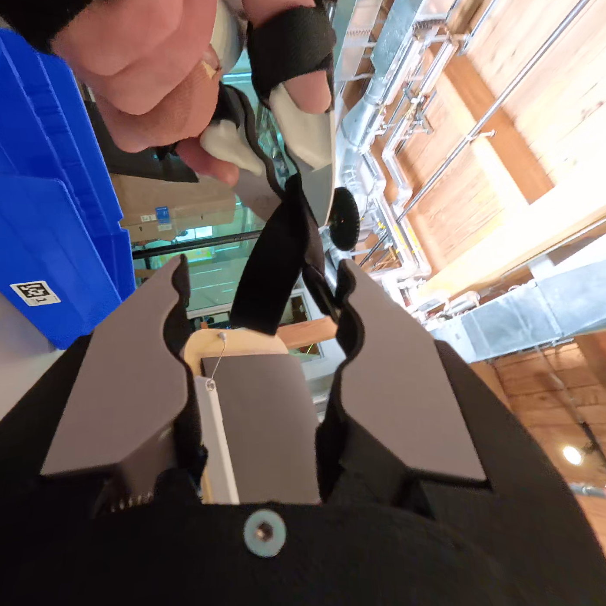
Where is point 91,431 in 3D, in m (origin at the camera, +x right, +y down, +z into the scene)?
(-0.041, 0.025, 0.064)

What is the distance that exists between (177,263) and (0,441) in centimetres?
7.1

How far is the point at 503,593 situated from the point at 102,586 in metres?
0.051

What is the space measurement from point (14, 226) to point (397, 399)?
30.6 centimetres

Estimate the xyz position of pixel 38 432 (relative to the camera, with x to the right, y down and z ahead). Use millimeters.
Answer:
(-51, 25, 62)

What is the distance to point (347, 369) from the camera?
0.274 feet

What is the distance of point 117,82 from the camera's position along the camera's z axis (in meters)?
0.104

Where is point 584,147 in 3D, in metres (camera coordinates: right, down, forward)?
(1.776, -1.007, 2.440)

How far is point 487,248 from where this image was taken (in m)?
2.567

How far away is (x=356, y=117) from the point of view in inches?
138.10

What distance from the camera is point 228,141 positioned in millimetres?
159

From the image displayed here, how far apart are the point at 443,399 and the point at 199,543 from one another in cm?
5.5

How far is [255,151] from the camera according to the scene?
0.177 meters

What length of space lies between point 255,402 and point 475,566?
44.3 centimetres

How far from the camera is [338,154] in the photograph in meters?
3.852

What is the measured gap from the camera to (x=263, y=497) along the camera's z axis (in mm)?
422

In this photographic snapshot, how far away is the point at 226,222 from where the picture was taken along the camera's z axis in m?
4.234

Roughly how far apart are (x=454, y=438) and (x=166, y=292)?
0.271 feet
